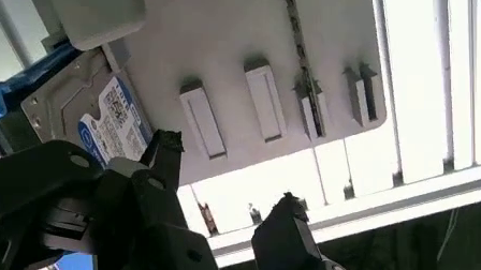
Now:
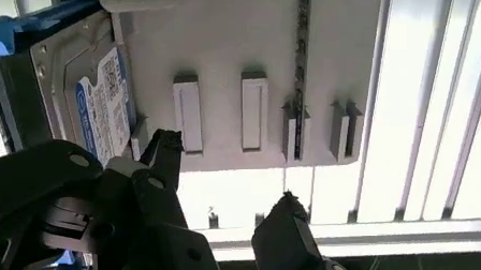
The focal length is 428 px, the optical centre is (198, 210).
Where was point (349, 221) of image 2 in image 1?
[395, 184]
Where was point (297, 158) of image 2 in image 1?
[321, 134]
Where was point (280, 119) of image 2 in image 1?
[295, 101]
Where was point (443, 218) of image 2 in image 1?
out of view
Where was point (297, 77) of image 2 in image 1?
[299, 55]
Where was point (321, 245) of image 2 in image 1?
[370, 217]
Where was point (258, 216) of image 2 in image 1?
hidden
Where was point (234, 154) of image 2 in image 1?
[257, 147]
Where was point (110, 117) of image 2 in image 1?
[123, 144]
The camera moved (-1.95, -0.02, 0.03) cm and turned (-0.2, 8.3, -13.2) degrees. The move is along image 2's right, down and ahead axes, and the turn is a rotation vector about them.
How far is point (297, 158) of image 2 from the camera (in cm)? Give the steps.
Match in image 1: (321, 134)
Lens distortion: small
Without the rotation = (321, 134) rotated by (0.2, -8.3, 13.2) degrees = (270, 157)
Parallax in x = 270 - 297 = -27 px
Pixels from centre = 270 - 198 = 72 px
Depth = (focal length * move right - pixels from centre * move ahead) / parallax = (428 * (-1.95) - 72 * 0.03) / (-27) = (-834.6 - 2.16) / (-27) = -836.76 / (-27) = 31.0 cm
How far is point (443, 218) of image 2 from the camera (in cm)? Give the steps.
Match in image 1: out of view, so can't triangulate
Depth: about 36.5 cm
